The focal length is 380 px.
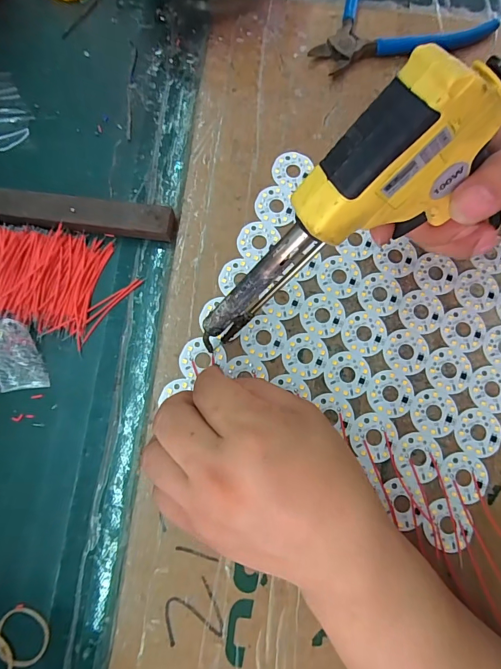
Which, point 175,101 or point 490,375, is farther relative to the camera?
point 175,101

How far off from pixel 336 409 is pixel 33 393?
0.201 m

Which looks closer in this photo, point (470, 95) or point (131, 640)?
point (470, 95)

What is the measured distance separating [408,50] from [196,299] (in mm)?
261

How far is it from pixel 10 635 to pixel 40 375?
0.154m

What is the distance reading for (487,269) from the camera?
262mm

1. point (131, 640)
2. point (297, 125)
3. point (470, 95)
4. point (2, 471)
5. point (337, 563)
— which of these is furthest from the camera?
point (297, 125)

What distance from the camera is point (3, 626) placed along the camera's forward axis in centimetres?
22.7

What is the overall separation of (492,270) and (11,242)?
0.334 meters

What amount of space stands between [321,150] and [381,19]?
135mm

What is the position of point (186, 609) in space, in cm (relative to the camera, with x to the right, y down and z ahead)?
(-3.8, 16.5, 22.5)

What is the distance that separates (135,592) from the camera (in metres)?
0.226

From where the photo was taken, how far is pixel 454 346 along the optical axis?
252mm

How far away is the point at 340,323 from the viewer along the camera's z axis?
0.841 feet

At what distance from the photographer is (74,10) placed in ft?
1.037

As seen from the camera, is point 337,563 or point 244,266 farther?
point 244,266

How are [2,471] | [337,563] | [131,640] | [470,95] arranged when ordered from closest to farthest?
1. [470,95]
2. [337,563]
3. [131,640]
4. [2,471]

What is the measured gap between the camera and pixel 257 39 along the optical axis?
0.997 ft

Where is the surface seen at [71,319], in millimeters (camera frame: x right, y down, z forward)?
(-121, -10, 260)

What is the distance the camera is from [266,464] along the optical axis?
0.526 feet

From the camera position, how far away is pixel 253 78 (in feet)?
0.975

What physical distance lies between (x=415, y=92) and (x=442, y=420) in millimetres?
190

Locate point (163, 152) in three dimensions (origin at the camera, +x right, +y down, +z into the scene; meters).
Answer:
(-0.065, -0.137, 0.289)
